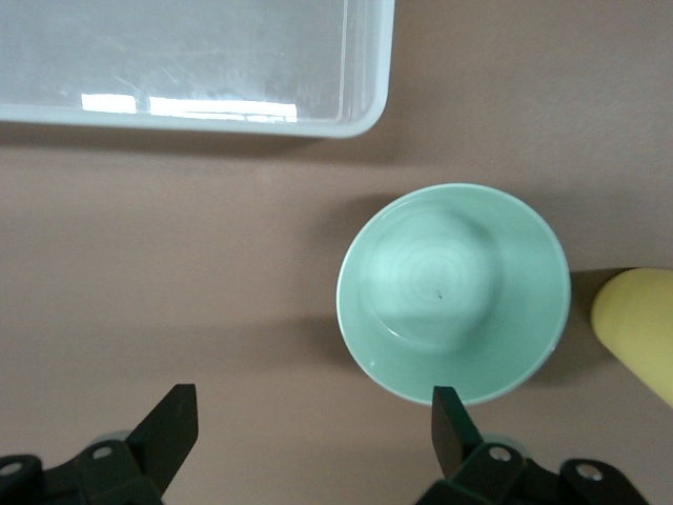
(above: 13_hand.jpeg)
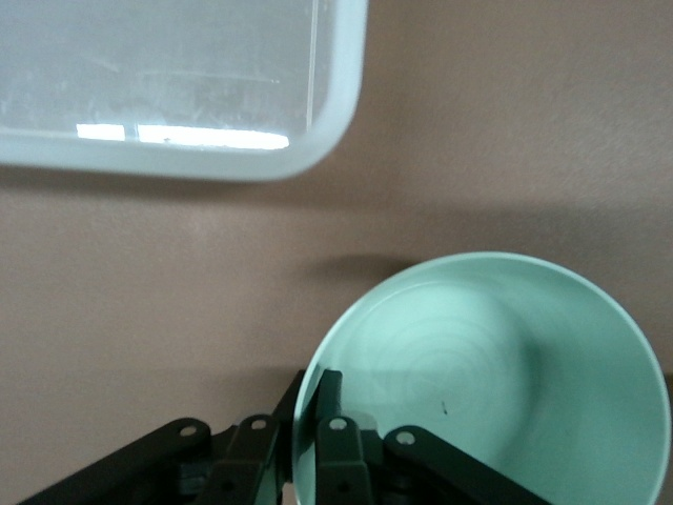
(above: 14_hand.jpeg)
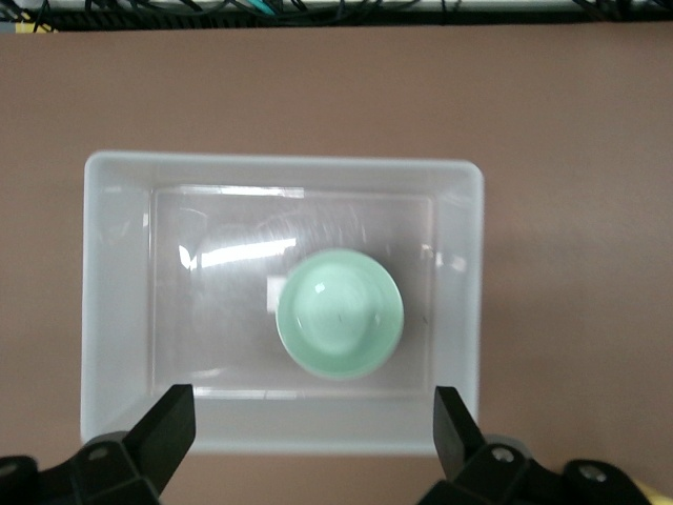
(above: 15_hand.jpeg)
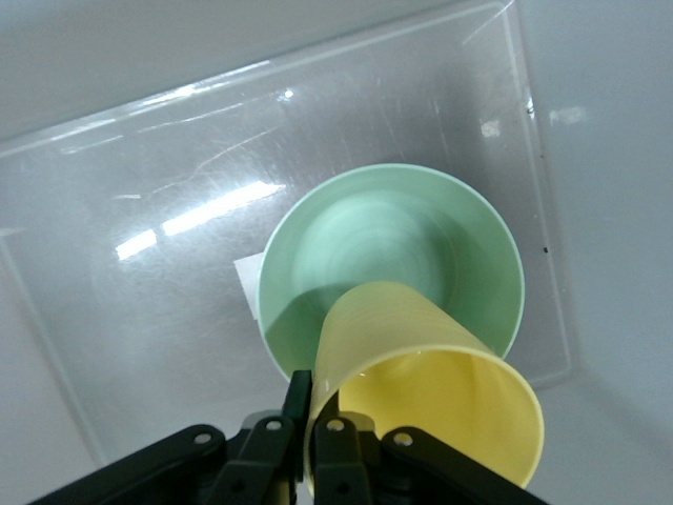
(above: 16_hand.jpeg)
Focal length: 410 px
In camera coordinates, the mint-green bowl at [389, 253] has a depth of 9 inches.
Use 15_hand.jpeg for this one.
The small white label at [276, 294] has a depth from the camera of 17 inches.
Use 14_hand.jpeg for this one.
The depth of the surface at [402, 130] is 6 inches.
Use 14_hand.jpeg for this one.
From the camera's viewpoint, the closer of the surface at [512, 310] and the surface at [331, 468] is the surface at [331, 468].
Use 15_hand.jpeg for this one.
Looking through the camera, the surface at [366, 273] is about 17 inches away.
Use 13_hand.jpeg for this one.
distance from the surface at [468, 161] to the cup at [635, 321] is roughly 5 inches
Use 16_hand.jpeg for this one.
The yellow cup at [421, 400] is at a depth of 8 inches.
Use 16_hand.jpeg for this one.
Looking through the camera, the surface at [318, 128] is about 8 inches away.
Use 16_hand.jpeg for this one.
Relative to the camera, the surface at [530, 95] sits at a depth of 8 inches.
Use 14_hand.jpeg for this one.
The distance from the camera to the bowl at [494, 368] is 7 inches.
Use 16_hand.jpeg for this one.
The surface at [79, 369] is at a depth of 9 inches.
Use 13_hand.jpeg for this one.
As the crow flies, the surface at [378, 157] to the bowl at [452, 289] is 4 inches.
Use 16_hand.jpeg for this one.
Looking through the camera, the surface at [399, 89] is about 8 inches away.
